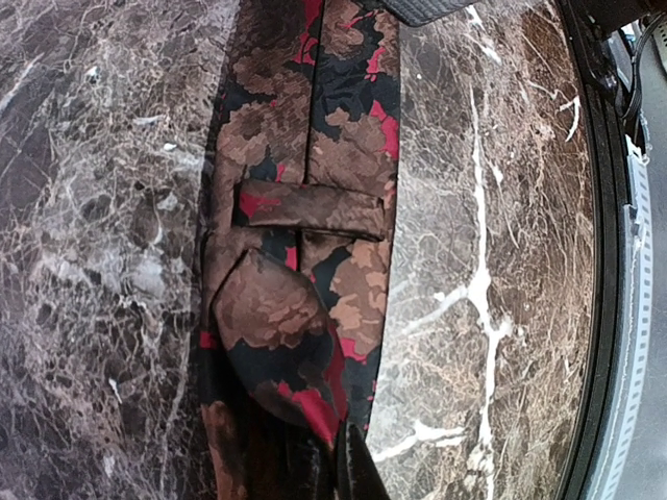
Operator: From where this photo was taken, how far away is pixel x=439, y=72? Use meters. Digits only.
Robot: 0.152
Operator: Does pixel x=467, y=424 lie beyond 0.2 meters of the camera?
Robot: no
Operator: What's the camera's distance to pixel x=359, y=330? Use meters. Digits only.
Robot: 0.118
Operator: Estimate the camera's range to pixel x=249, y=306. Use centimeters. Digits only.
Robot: 9.9
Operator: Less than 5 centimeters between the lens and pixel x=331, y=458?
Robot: no
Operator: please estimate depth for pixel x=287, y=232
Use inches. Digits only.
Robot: 4.3
